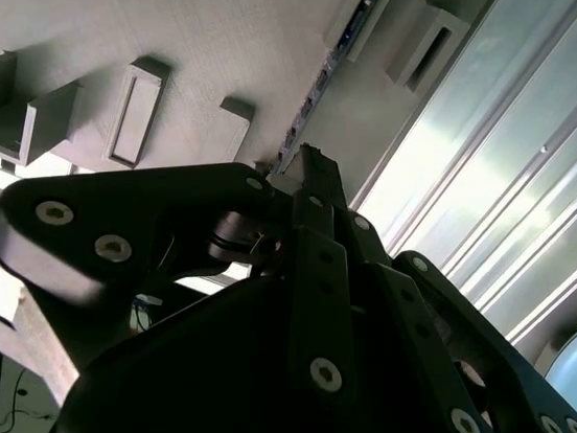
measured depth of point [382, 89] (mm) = 208
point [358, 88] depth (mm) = 208
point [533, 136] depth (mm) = 222
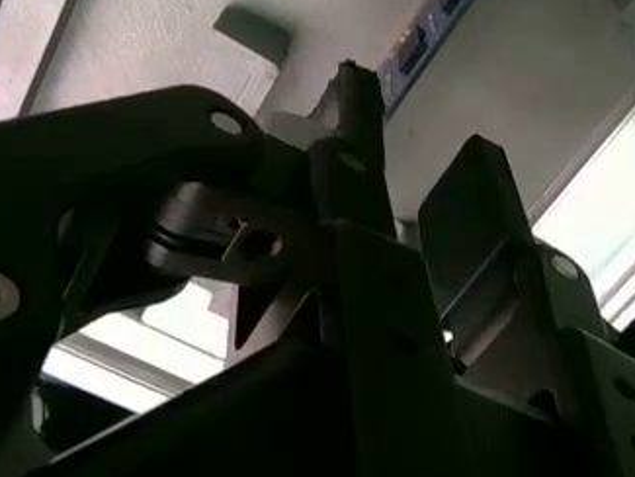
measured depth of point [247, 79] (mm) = 171
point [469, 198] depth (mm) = 139
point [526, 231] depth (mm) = 129
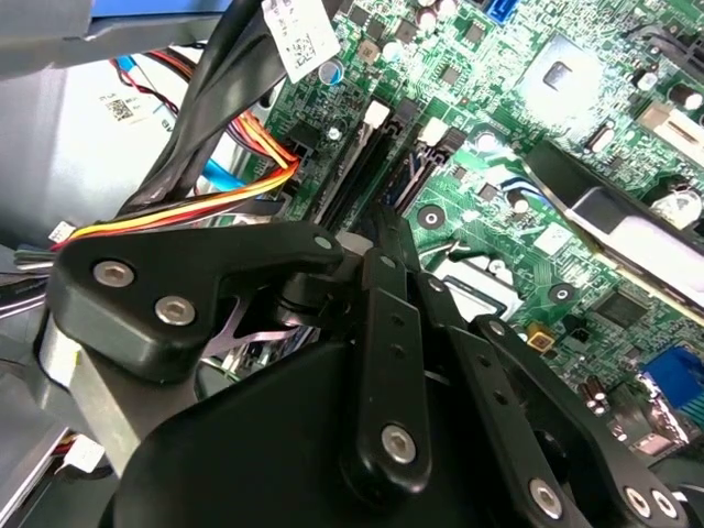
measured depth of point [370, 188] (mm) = 183
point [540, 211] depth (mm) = 186
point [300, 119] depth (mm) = 173
